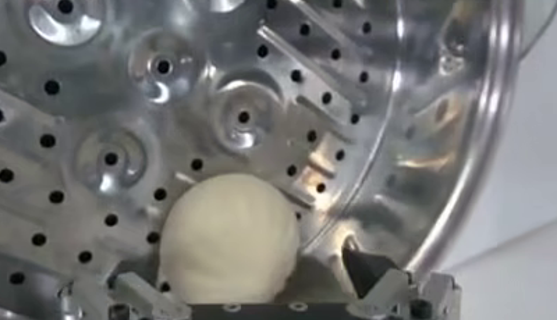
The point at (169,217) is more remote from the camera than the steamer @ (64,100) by 4.2 cm.
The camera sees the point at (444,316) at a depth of 16.2 cm.
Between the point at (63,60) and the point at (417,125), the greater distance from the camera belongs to the point at (417,125).
